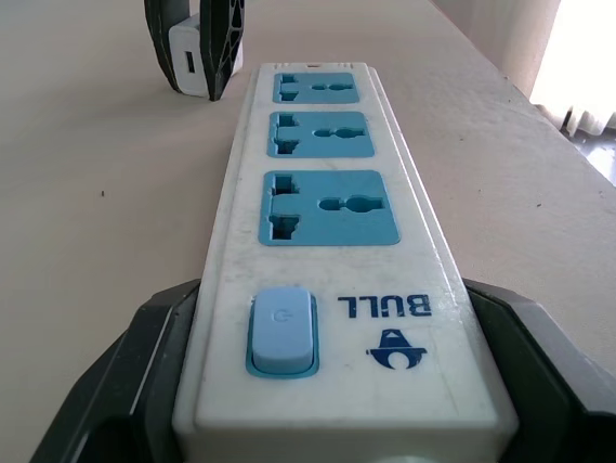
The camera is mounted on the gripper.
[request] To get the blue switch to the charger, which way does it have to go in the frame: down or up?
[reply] up
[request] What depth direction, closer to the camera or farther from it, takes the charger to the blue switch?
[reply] closer
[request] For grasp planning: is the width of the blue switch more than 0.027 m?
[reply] No.
